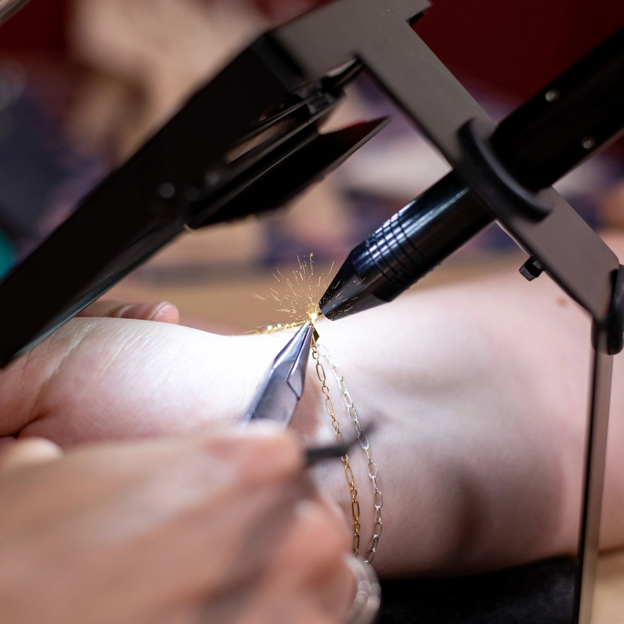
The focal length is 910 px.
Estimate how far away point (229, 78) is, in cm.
17.0
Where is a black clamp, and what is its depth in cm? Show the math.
Location: (496, 175)
Opposite edges: (459, 130), (535, 220)
Size in pixels = √((535 − 459)² + (220 − 130)²) = 118 px
True size ≈ 2.4 cm
Depth = focal length × true size ÷ size in pixels = 910 × 2.4 ÷ 118 = 18.5 cm
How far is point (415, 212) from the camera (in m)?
0.202
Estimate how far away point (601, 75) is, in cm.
18.2
